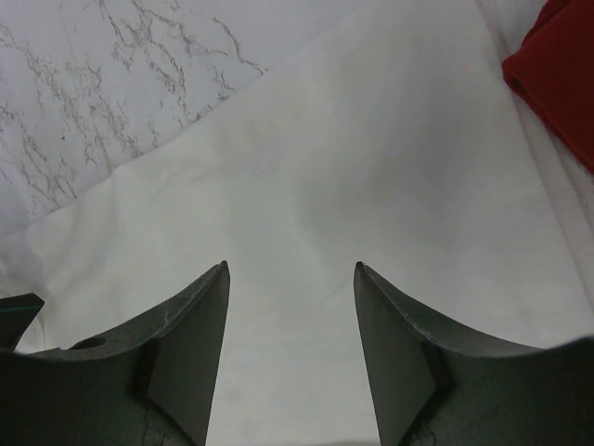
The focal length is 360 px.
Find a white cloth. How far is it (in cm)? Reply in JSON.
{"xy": [378, 150], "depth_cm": 16.9}
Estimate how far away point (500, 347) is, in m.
0.067
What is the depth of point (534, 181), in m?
0.146
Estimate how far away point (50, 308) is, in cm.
29.1
